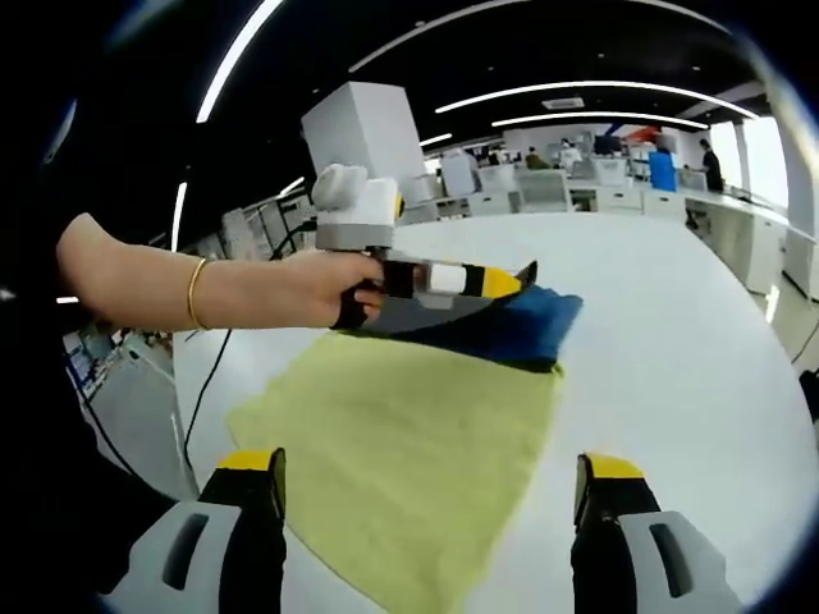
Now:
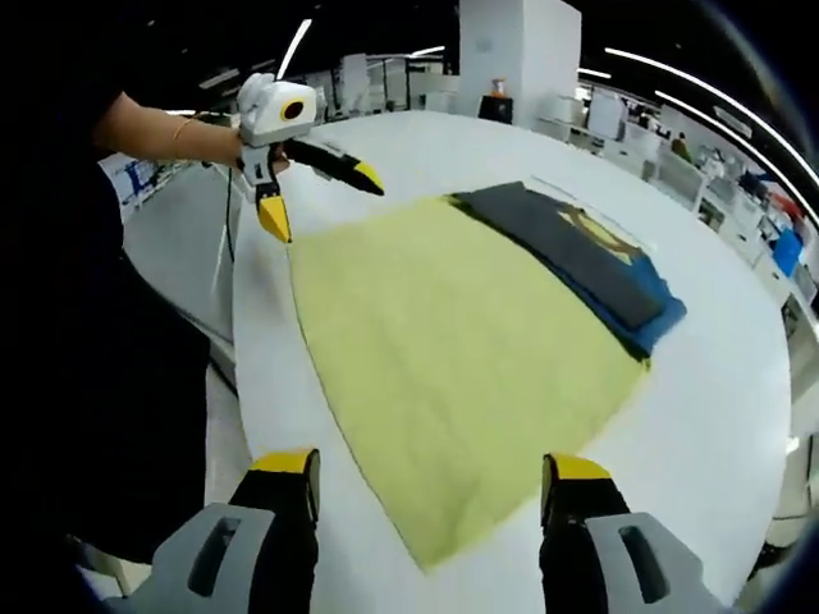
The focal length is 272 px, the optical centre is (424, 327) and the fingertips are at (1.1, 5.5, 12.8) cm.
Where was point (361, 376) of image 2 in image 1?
[312, 503]
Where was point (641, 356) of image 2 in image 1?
[548, 365]
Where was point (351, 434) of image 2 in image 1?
[320, 549]
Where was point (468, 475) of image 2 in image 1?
[431, 545]
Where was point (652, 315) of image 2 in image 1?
[546, 326]
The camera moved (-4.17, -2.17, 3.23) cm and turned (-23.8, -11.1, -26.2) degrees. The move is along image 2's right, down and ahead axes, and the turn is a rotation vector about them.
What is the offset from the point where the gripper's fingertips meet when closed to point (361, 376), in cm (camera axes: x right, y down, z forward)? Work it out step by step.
Same point in image 1: (312, 503)
Lens distortion: too large to triangulate
Depth by eye ≈ 18.8 cm
Right of the camera ≈ -4.5 cm
Down from the camera ≈ 3.5 cm
From the fingertips = (right, down, depth) − fingertips = (-4.5, 3.5, 18.8) − (1.1, 5.5, 12.8) = (-5.6, -2.0, 6.0) cm
Would the fingertips close on that exact spot? no
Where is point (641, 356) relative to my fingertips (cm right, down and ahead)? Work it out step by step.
Same point in image 1: (548, 365)
Lens distortion: too large to triangulate
Depth by eye ≈ 19.1 cm
Right of the camera ≈ 20.0 cm
Down from the camera ≈ 2.7 cm
From the fingertips = (right, down, depth) − fingertips = (20.0, 2.7, 19.1) − (1.1, 5.5, 12.8) = (18.9, -2.8, 6.3) cm
Would the fingertips close on that exact spot? no
